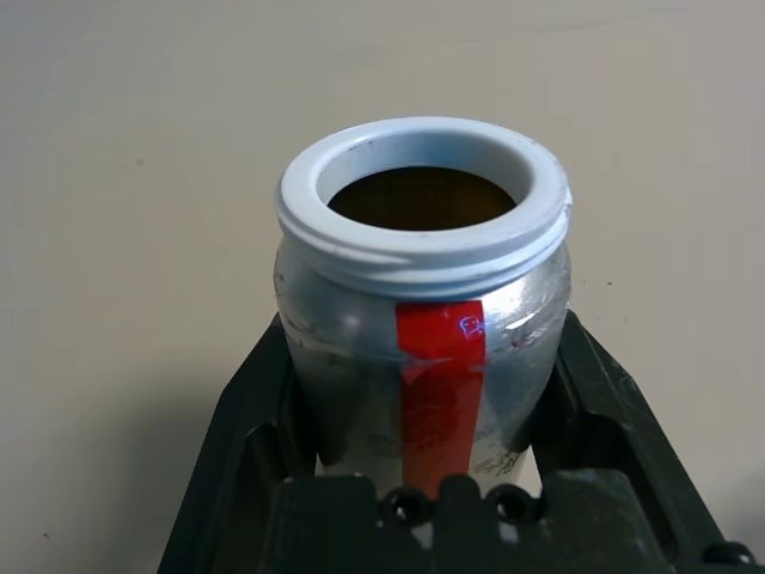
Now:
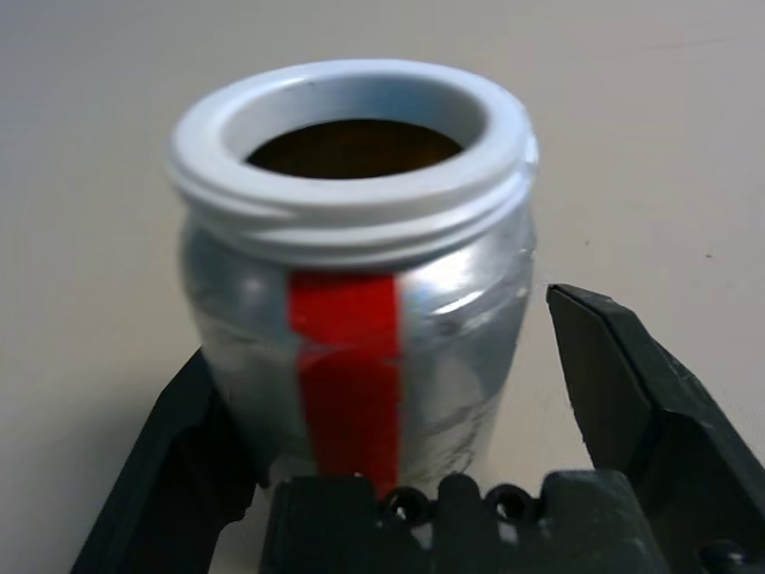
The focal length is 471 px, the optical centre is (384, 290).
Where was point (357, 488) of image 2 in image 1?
on the gripper
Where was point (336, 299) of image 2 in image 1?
moved
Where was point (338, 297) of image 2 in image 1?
moved
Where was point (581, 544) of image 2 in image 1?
on the gripper
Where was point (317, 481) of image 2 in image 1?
on the gripper
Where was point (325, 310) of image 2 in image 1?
moved
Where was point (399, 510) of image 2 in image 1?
on the gripper
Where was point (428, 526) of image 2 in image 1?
on the gripper
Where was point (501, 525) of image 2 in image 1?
on the gripper
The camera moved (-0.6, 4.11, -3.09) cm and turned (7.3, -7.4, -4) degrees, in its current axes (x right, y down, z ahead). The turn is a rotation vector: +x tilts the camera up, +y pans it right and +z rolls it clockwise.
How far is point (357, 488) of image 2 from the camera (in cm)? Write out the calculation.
Same point in image 1: it moves with the camera, so can't triangulate
Depth by eye ≈ 6.6 cm
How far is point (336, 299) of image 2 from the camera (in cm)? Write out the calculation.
Same point in image 1: it moved, so can't triangulate
Depth by eye ≈ 7.2 cm
